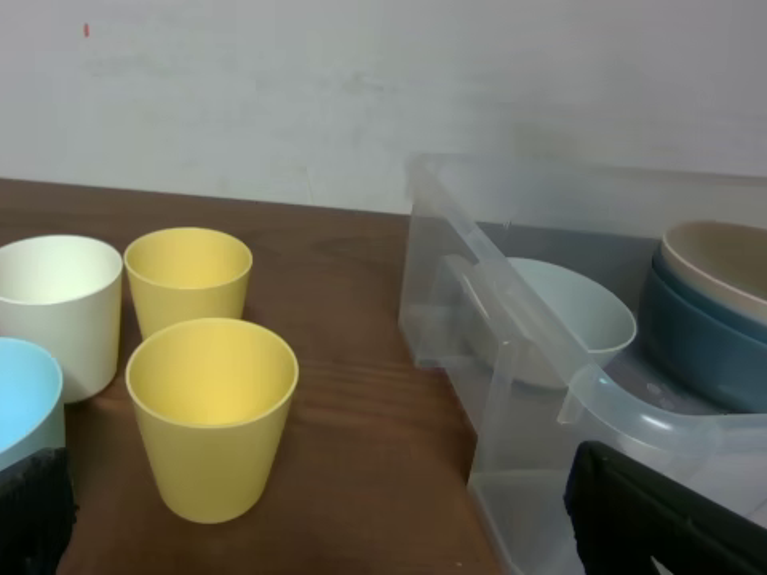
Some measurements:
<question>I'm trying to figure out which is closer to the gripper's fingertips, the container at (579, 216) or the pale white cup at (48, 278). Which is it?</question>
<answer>pale white cup</answer>
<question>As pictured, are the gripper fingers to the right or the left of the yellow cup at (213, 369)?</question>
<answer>right</answer>
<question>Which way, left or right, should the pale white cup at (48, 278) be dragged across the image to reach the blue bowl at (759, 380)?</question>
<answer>right</answer>
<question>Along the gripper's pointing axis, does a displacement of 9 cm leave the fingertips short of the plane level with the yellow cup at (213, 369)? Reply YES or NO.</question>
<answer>YES</answer>
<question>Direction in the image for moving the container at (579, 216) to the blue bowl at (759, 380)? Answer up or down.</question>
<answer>down</answer>
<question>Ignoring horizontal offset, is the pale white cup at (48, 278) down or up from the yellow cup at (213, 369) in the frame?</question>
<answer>up</answer>
